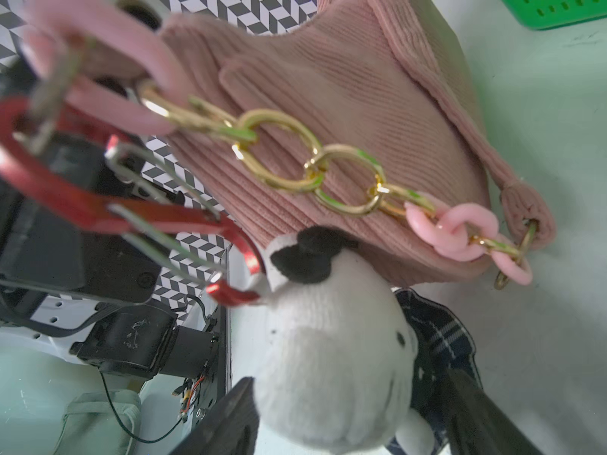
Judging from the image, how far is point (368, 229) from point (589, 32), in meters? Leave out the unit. 0.184
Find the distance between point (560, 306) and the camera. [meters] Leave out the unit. 0.097
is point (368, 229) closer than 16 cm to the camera yes
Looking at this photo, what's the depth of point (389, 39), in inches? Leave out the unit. 4.4
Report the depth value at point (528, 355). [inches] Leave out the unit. 3.9
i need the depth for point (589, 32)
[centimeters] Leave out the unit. 13.3
